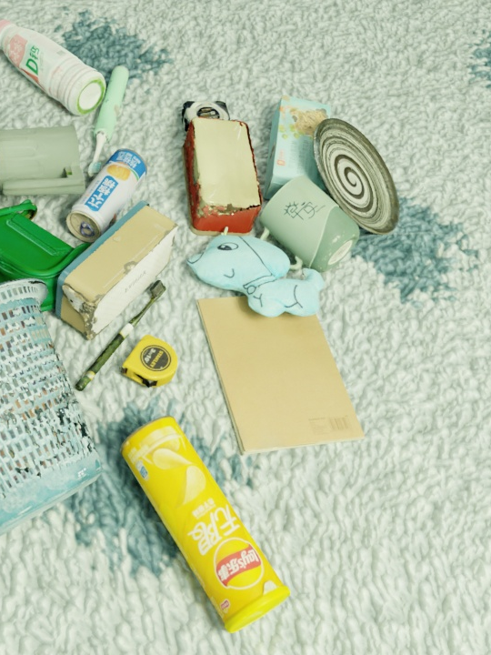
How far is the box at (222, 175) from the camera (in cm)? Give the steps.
Opposite edges: (222, 119), (232, 233)
True size across the line of sight ≈ 15.4 cm
Size in the image = √((232 - 222)² + (233 - 119)²) = 114 px
Focal length ≈ 830 px
Distance from the camera = focal length · true size / size in the image = 830 · 15.4 / 114 = 112.1 cm
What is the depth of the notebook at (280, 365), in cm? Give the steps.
Opposite edges: (243, 296), (291, 447)
True size across the line of sight ≈ 18.8 cm
Size in the image = √((291 - 243)² + (447 - 296)²) = 158 px
Distance from the camera = focal length · true size / size in the image = 830 · 18.8 / 158 = 98.8 cm
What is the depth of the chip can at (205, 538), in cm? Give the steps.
Opposite edges: (136, 429), (261, 616)
True size across the line of sight ≈ 22.5 cm
Size in the image = √((261 - 136)² + (616 - 429)²) = 225 px
Distance from the camera = focal length · true size / size in the image = 830 · 22.5 / 225 = 83.0 cm
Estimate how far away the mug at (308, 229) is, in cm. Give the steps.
Opposite edges: (274, 194), (343, 259)
True size across the line of sight ≈ 12.2 cm
Size in the image = √((343 - 274)² + (259 - 194)²) = 95 px
Distance from the camera = focal length · true size / size in the image = 830 · 12.2 / 95 = 106.6 cm
